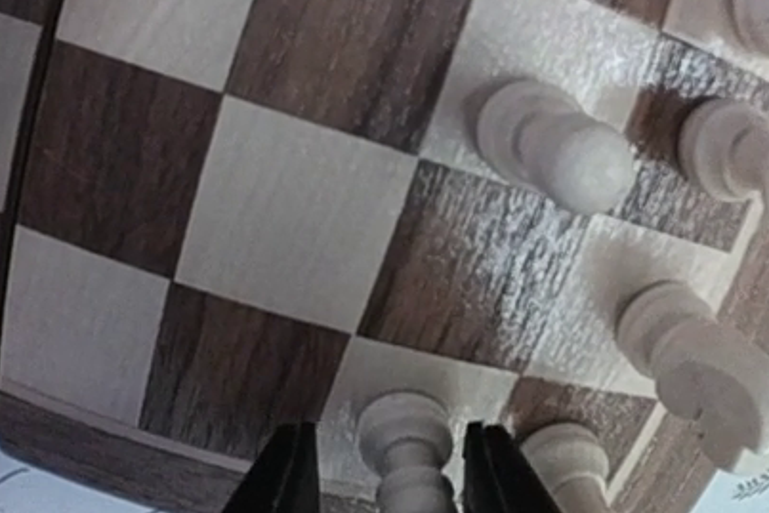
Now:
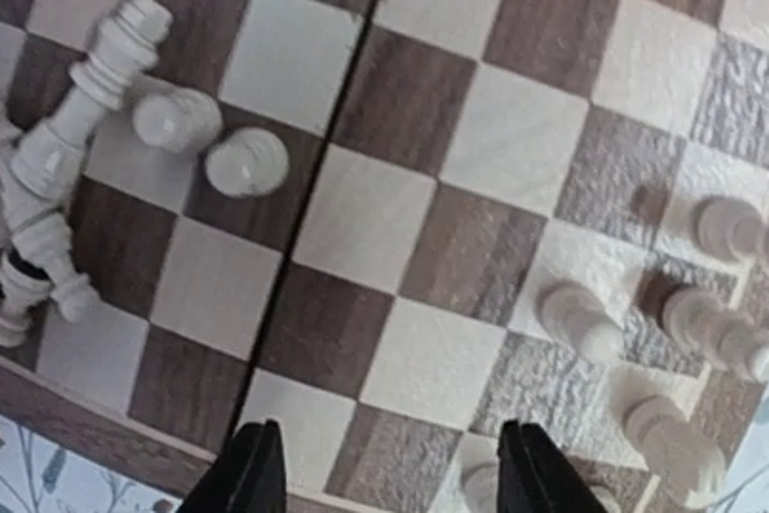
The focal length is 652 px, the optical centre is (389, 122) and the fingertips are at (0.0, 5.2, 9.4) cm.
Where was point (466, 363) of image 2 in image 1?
[350, 217]
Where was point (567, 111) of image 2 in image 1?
out of view
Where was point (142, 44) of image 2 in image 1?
out of view
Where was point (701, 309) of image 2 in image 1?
[747, 130]
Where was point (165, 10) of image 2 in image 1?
out of view
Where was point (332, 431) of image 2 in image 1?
[138, 331]
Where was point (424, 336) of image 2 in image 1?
[276, 168]
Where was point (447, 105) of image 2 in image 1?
out of view
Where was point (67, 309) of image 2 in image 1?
out of view
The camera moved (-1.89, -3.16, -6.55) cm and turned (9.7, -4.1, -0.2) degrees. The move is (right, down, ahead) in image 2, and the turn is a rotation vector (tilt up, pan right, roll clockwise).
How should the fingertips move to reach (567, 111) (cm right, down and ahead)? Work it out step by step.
In image 1: out of view, so can't triangulate
Depth ≈ 15.8 cm
Right of the camera = (x − centre x) × depth ÷ focal length = (567 − 389) × 15.8 ÷ 652 = 4.3 cm
Down from the camera = (y − centre y) × depth ÷ focal length = (111 − 122) × 15.8 ÷ 652 = -0.3 cm
Offset = (right, down, depth) − fingertips = (4.3, -0.3, 15.8) − (0.0, 5.2, 9.4) = (4.3, -5.5, 6.4) cm
If I closed now, would that point be between the fingertips? no
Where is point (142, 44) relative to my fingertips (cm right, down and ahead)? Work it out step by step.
In image 1: out of view, so can't triangulate
Depth ≈ 14.5 cm
Right of the camera ≈ -5.8 cm
Down from the camera ≈ -1.8 cm
Offset = (right, down, depth) − fingertips = (-5.8, -1.8, 14.5) − (0.0, 5.2, 9.4) = (-5.8, -7.0, 5.1) cm
If I closed now, would that point be between the fingertips? no
